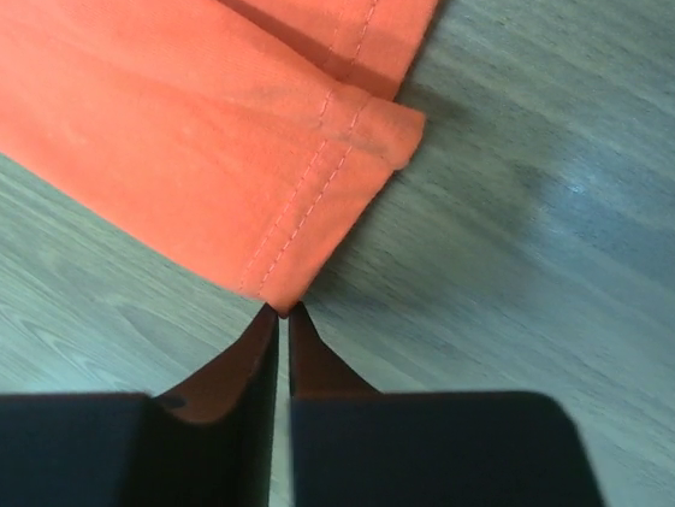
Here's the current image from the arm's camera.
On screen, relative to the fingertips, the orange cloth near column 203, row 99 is higher.
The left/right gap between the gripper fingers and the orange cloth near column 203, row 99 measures 2 centimetres left.
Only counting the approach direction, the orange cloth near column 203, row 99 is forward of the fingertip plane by 3 centimetres.
